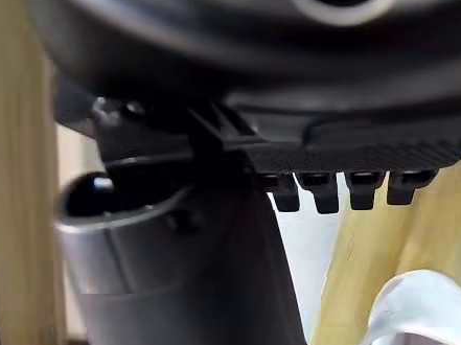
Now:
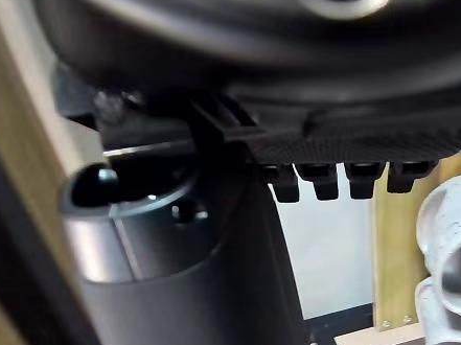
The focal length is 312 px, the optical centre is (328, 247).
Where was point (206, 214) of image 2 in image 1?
on the gripper
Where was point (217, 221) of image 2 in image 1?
on the gripper
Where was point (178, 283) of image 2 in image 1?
on the gripper
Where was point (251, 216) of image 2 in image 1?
on the gripper
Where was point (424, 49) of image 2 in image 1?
on the gripper
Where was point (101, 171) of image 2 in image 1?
on the gripper
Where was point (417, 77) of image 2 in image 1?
on the gripper
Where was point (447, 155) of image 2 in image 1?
on the gripper
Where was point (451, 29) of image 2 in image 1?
on the gripper
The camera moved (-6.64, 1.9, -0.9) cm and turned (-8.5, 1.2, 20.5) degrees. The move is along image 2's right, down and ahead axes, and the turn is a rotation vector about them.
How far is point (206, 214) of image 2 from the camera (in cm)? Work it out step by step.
Same point in image 1: it moves with the camera, so can't triangulate
Depth by eye ≈ 5.0 cm
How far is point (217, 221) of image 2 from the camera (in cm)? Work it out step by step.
Same point in image 1: it moves with the camera, so can't triangulate
Depth by eye ≈ 5.2 cm
